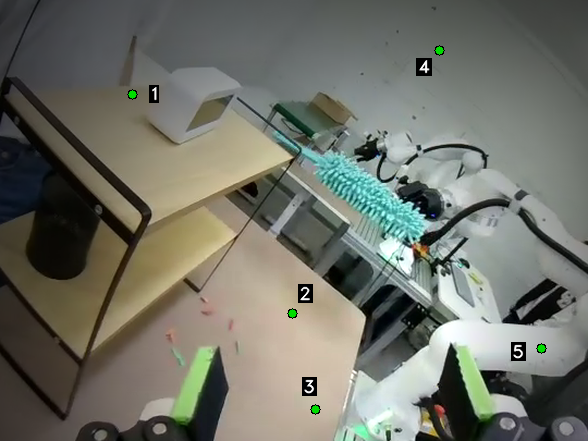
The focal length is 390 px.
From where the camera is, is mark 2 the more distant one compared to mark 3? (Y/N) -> Y
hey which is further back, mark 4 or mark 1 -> Mark 4 is further away.
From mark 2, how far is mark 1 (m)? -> Looks like 0.63 metres.
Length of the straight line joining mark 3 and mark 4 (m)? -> Approximately 3.19 metres.
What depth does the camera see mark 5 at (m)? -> Roughly 0.72 metres.
